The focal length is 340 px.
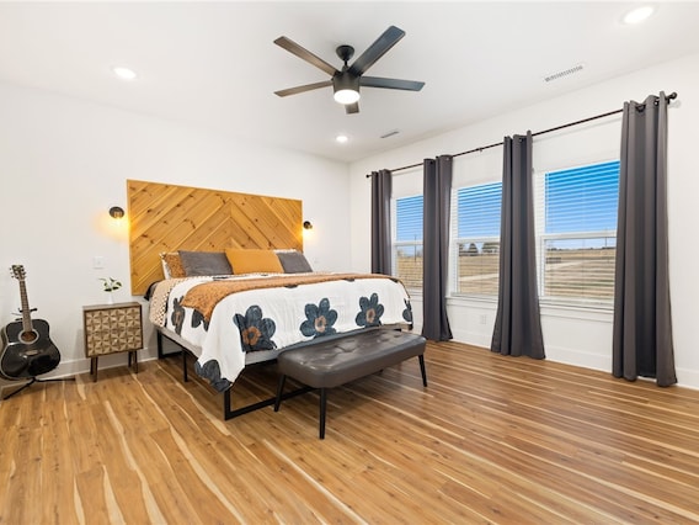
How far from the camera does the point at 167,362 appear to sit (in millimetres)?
3590

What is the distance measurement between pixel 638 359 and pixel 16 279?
205 inches

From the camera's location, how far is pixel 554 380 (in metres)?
2.79

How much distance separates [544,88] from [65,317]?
491 cm

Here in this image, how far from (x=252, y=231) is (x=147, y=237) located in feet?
3.91

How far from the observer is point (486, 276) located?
395 cm

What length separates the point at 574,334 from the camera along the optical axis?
316cm

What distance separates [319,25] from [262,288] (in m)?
1.79

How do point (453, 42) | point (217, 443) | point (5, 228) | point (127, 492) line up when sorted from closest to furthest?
point (127, 492)
point (217, 443)
point (453, 42)
point (5, 228)

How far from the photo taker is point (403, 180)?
4.82 m

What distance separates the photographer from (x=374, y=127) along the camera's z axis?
4.06m

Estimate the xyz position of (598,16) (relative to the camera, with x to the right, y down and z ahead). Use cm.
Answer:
(160, -158, 212)

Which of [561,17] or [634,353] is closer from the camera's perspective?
[561,17]

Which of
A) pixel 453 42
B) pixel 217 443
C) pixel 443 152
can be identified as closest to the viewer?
pixel 217 443

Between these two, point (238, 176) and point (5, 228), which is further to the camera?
point (238, 176)

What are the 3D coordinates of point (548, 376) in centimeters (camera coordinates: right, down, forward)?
(172, 98, 288)

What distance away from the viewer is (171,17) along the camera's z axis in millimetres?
2193

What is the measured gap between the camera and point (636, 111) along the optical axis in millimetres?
2694

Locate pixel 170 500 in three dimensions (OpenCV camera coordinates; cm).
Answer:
(-79, 105, 154)

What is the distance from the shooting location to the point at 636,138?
8.80ft

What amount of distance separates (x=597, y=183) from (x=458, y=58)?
1732mm

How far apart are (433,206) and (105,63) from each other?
3414mm
